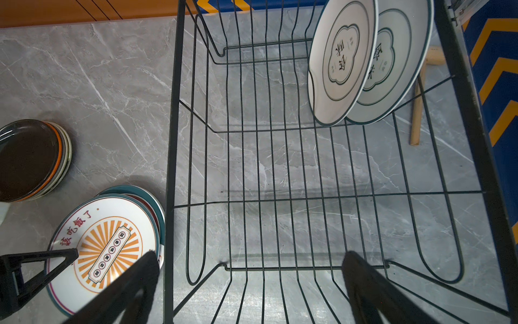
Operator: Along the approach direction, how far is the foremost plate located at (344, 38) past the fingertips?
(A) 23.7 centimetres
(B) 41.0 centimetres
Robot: A
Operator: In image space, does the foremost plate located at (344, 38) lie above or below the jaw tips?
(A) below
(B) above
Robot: B
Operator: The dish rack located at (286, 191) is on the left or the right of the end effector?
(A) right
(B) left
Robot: A
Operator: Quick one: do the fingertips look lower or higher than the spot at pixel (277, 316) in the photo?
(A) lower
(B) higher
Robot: B
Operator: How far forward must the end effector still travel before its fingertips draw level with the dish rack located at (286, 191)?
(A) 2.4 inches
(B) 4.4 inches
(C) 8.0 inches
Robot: C
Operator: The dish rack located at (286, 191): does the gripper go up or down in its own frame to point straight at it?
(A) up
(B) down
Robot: B
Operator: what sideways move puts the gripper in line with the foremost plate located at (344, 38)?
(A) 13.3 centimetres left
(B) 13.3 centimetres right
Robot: B
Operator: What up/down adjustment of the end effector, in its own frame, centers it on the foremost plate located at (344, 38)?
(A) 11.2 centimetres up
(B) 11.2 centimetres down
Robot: A
